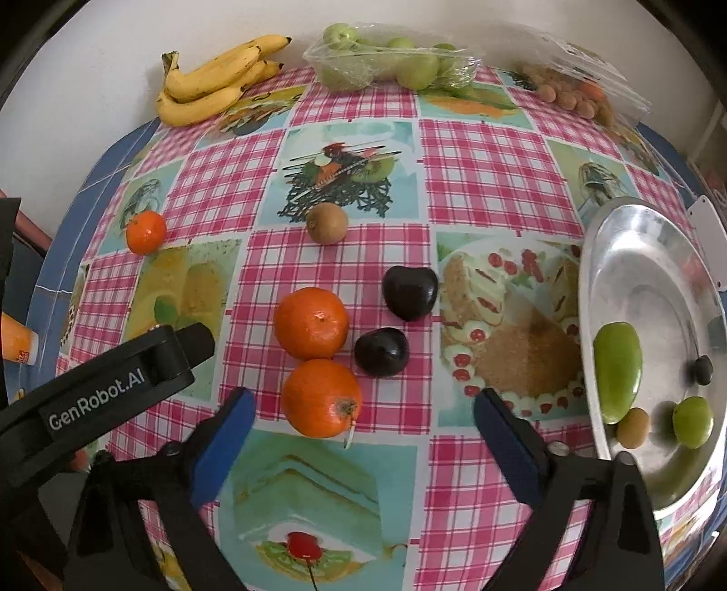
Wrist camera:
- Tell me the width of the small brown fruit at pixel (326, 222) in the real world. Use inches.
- 0.9 in or so.
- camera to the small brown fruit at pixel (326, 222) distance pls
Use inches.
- I'd say 5.8 in.
